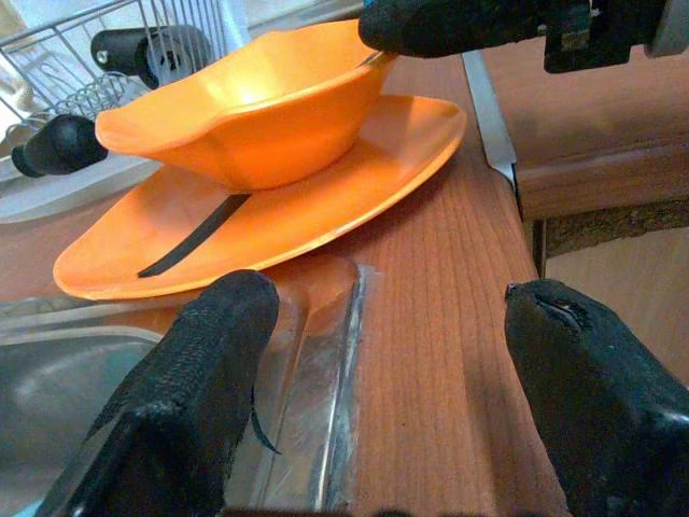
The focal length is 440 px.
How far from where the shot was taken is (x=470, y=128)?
25.9 cm

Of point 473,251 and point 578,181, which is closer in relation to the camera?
point 473,251

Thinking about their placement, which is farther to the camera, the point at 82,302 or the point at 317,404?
the point at 82,302

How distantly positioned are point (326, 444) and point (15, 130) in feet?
1.575

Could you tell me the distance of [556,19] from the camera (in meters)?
0.154

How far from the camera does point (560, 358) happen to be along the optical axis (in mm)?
75

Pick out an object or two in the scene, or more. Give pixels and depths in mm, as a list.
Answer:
- plate [324,206]: 223 mm

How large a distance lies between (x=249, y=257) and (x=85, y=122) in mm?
251

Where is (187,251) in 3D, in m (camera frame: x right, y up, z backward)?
(-0.083, 0.003, -0.224)

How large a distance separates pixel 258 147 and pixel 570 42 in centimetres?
13.3

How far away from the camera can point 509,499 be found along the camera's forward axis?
0.348 ft

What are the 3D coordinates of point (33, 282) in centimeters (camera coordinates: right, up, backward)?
(-20.7, -1.7, -28.3)

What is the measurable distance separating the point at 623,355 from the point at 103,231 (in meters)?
0.275

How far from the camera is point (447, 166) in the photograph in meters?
0.231

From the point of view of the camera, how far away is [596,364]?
0.065 metres

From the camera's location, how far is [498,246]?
0.575 ft

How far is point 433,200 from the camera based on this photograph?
0.210m

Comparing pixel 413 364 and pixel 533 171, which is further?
pixel 533 171
